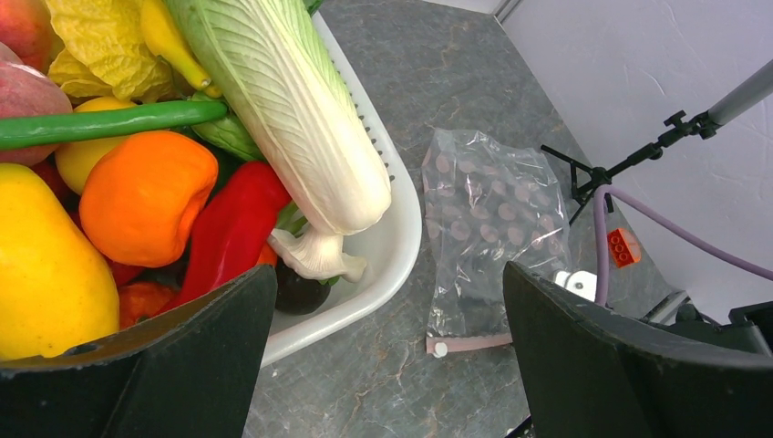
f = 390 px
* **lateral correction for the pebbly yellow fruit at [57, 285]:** Left
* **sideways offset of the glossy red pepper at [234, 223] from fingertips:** Left by 10 cm
